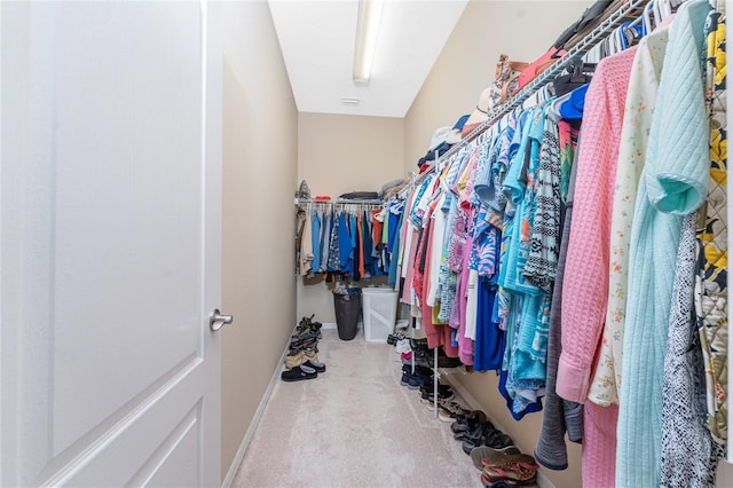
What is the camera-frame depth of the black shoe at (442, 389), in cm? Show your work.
Edge pixels: (419, 389), (452, 390)
Physical size across the view ~ 24.2 cm
Apparent size = sqrt((452 - 419)**2 + (390 - 389)**2) = 33 px
Focal length ~ 300 px
Depth = focal length * physical size / apparent size = 300 * 24.2 / 33 = 220.0 cm
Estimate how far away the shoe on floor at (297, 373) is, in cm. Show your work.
Edge pixels: (280, 376), (317, 371)
Physical size across the view ~ 30.5 cm
Apparent size = sqrt((317 - 280)**2 + (376 - 371)**2) = 37 px
Depth = focal length * physical size / apparent size = 300 * 30.5 / 37 = 247.3 cm
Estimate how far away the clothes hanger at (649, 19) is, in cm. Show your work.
Edge pixels: (647, 3), (649, 34)
Physical size across the view ~ 6.8 cm
Apparent size = sqrt((649 - 647)**2 + (34 - 3)**2) = 31 px
Depth = focal length * physical size / apparent size = 300 * 6.8 / 31 = 65.8 cm
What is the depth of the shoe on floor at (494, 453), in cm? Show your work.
Edge pixels: (473, 465), (516, 447)
Physical size across the view ~ 23.1 cm
Apparent size = sqrt((516 - 473)**2 + (465 - 447)**2) = 47 px
Depth = focal length * physical size / apparent size = 300 * 23.1 / 47 = 147.4 cm
